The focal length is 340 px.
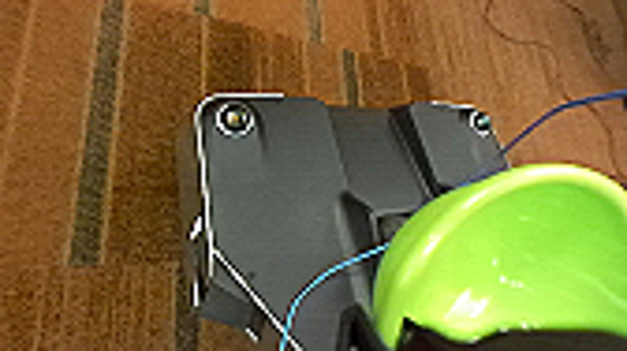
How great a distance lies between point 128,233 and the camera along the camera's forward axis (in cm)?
67.4

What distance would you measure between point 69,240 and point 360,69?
868mm

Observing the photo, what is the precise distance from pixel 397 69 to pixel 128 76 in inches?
31.35

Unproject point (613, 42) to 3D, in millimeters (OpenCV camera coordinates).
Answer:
(1699, -750, 1912)

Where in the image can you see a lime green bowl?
[528, 248]

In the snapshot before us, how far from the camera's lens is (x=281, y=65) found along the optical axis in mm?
936

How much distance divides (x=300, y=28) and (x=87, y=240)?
30.35 inches

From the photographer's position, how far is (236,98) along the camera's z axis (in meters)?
0.53

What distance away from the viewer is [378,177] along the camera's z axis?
621mm

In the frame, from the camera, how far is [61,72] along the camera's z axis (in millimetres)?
707

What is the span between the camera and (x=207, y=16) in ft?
2.89

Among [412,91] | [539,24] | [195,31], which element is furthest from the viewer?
[539,24]

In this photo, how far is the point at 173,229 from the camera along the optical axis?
2.320ft

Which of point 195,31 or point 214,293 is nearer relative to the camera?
point 214,293

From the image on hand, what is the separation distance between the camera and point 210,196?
46.0 cm

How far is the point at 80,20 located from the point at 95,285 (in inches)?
22.51

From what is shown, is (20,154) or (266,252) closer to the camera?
(266,252)

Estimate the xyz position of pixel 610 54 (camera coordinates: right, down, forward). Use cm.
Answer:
(162.6, -66.6, 185.3)
